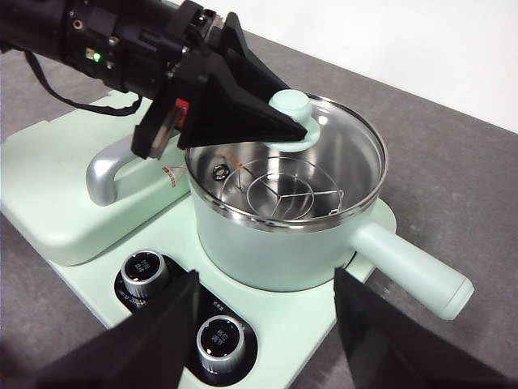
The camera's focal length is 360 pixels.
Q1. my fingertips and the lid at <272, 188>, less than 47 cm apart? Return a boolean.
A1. true

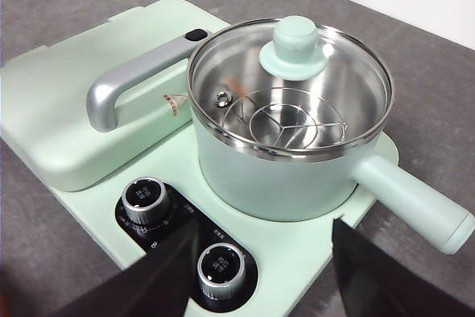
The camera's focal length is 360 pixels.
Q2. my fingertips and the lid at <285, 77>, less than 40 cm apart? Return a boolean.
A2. true

